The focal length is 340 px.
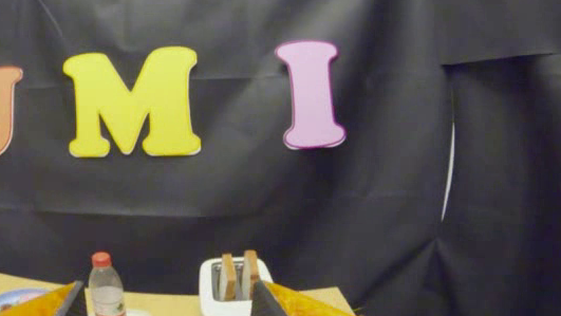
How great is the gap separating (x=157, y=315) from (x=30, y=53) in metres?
0.846

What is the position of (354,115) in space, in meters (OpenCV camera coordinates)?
(0.204, -0.124, 0.899)

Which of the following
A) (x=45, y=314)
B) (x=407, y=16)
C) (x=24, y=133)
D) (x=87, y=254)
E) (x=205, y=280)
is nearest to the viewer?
(x=45, y=314)

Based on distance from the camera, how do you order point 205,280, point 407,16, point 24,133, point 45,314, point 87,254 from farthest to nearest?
point 407,16
point 87,254
point 24,133
point 205,280
point 45,314

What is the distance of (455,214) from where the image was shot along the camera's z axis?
85.3cm

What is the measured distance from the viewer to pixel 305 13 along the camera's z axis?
854 millimetres

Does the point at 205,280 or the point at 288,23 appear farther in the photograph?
the point at 288,23

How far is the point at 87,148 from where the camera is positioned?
76.6 centimetres

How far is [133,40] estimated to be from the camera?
2.512ft

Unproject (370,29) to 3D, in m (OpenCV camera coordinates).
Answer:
(0.275, -0.393, 0.866)

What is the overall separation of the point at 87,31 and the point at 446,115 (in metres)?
1.026

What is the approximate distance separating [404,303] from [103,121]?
3.511 ft

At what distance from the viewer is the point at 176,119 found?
814 millimetres

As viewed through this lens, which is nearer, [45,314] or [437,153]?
[45,314]

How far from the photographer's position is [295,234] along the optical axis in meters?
0.912

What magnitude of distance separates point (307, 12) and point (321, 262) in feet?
2.592

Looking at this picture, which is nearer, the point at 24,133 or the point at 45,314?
the point at 45,314

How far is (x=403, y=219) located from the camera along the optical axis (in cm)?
92.0

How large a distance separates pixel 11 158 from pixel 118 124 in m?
0.338

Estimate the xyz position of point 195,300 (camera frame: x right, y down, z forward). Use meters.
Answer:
(-0.172, 0.384, 0.713)

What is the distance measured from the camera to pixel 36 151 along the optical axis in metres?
0.728

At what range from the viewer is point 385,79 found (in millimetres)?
891

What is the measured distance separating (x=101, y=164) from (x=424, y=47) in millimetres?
963
